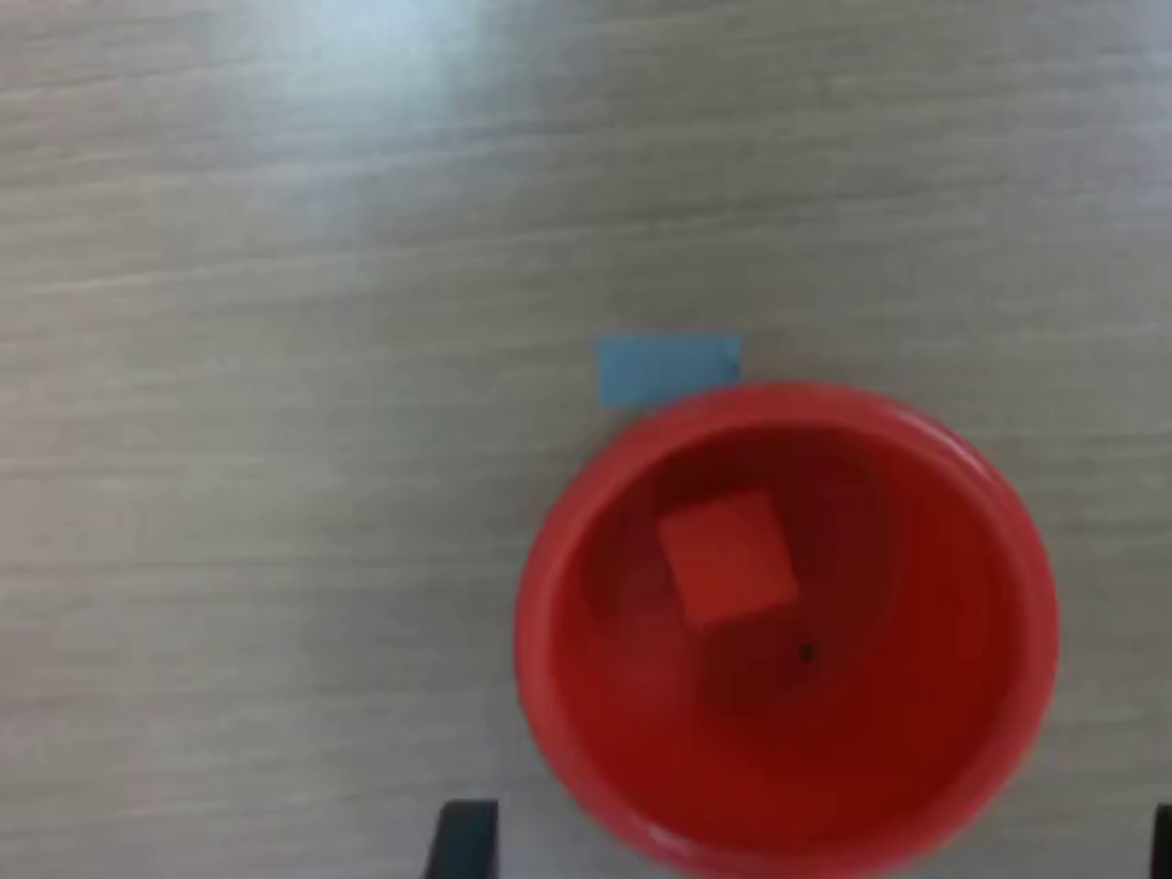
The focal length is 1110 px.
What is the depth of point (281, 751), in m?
0.282
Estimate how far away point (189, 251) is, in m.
0.260
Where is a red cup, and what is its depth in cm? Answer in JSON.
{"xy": [803, 718], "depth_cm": 25.8}
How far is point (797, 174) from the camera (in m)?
0.255
